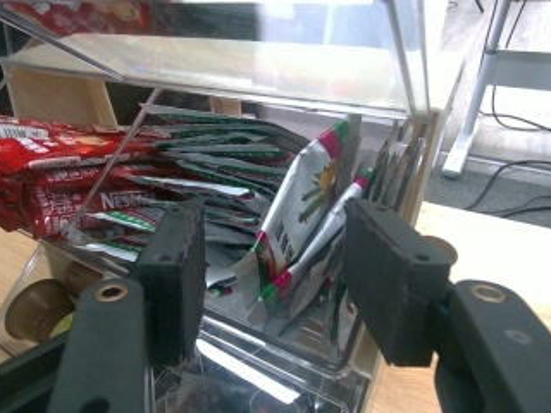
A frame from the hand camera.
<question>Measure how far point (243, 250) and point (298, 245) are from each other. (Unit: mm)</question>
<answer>23 millimetres</answer>
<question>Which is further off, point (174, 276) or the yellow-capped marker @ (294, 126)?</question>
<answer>Not visible</answer>
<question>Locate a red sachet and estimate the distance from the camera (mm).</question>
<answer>(105, 203), 173 millimetres</answer>
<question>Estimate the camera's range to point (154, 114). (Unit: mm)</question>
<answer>183 millimetres</answer>
